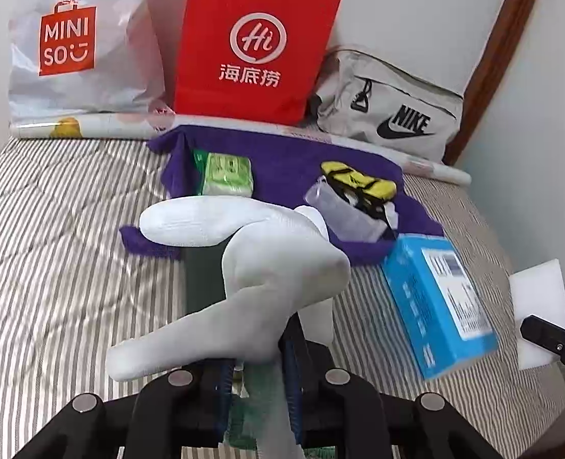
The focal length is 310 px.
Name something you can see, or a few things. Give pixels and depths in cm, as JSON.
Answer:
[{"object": "Miniso bag", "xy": [77, 36], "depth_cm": 28.0}, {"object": "blue tissue box", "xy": [439, 301], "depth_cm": 28.3}, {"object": "Nike bag", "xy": [393, 113], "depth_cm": 52.5}, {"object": "red paper bag", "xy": [256, 42], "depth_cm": 41.3}, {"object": "striped bed", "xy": [22, 292], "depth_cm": 21.2}]

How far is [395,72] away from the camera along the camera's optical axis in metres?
0.506

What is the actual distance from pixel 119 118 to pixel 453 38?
744mm

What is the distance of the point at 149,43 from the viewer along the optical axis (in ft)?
1.194

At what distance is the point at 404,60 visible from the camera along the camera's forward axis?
1.996 ft

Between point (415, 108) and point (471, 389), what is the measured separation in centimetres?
48.6

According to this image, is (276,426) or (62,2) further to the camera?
(62,2)

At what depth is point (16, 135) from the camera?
323 millimetres

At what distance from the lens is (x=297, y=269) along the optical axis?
4.76 inches

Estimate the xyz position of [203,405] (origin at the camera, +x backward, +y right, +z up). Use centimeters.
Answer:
(-6.8, -1.9, -4.4)

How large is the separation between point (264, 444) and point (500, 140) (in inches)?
33.70

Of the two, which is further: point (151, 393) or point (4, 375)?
point (4, 375)

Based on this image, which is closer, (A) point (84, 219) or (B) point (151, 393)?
(B) point (151, 393)

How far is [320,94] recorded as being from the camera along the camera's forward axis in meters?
0.526

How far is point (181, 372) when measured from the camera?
78mm

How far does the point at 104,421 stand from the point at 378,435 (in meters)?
0.066

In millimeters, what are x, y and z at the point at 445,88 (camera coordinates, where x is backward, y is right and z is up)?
(-546, 347, 294)

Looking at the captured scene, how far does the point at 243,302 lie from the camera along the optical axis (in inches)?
4.11
